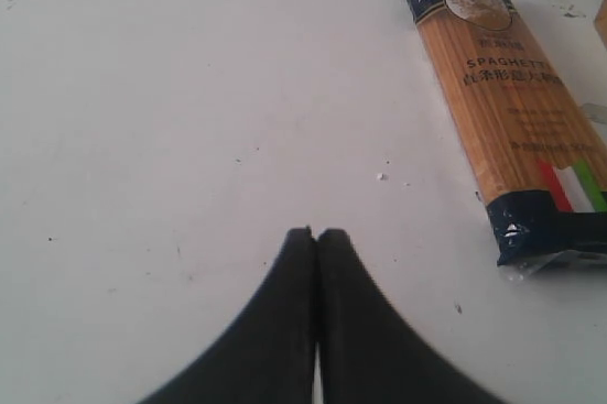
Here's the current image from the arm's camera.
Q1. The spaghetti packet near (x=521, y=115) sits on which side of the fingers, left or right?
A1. Right

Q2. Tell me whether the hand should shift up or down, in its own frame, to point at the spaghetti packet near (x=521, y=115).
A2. Down

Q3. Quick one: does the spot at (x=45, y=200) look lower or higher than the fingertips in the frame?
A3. Higher

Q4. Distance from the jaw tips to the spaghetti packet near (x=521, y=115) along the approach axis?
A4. 23.7 cm

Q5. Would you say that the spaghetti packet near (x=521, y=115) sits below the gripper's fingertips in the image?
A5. No

